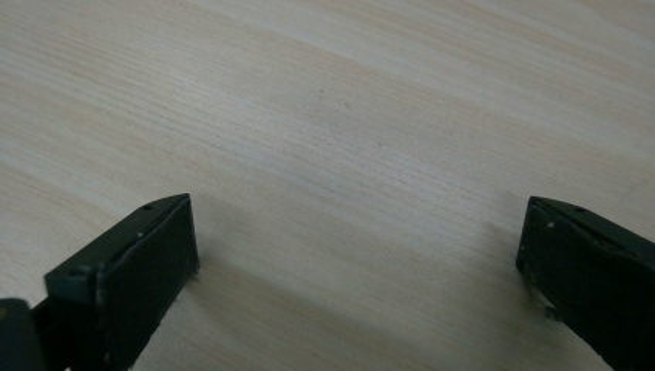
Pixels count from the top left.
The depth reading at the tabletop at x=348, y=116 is 11.9 cm.
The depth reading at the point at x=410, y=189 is 11.1 cm.
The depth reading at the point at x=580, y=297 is 7.0 cm.
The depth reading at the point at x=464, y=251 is 10.5 cm.
